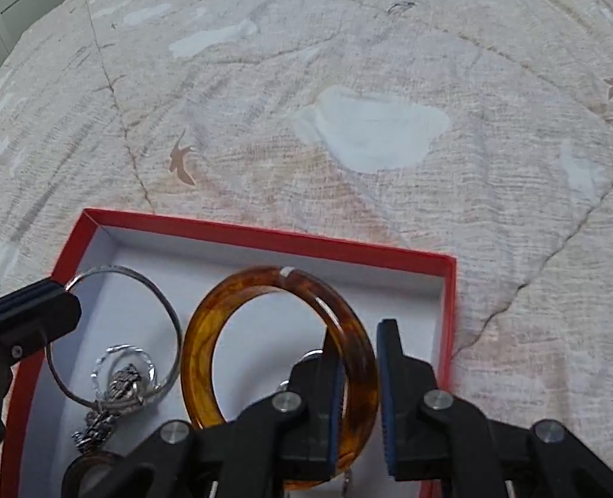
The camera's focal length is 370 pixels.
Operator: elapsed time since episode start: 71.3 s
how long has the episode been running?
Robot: It's been running for 71.3 s.
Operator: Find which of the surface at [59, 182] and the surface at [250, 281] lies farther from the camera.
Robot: the surface at [59, 182]
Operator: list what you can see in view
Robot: A red-edged open box with a white inside, an amber-brown bangle, silver-coloured hoops and jewelry, and black gripper parts.
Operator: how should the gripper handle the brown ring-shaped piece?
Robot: Pinch its band gently and lift slowly so it doesn't get scratched or snag the other pieces.
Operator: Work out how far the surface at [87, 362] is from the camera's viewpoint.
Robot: about 18 cm
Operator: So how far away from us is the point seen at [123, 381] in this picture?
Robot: about 17 cm
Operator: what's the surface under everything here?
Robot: It's a wrinkled, off-white cloth with pale patches and dark crack-like lines.
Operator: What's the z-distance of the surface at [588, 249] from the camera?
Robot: about 15 cm
